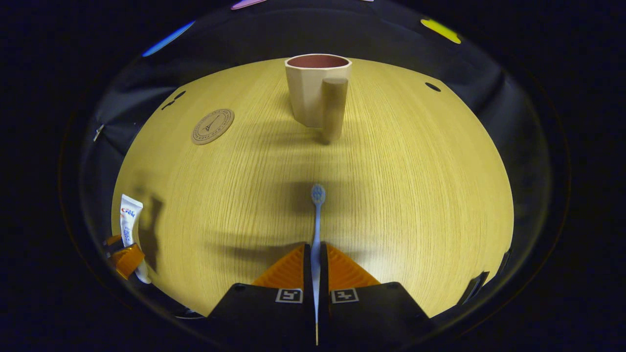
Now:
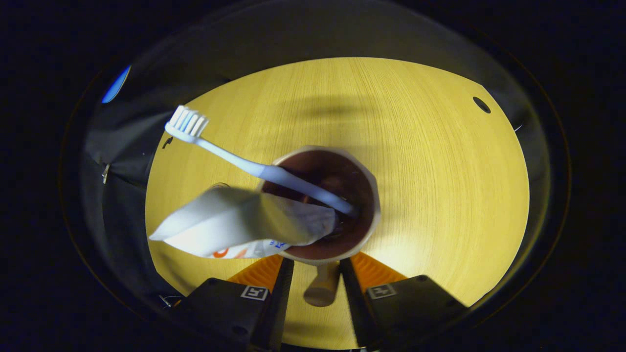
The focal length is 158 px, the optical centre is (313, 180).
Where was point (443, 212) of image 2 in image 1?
[409, 123]
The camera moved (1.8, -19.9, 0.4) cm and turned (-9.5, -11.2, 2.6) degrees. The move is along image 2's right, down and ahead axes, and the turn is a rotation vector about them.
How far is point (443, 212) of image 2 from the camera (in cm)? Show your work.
Same point in image 1: (409, 123)
Lens distortion: too large to triangulate
Depth ≈ 15.5 cm
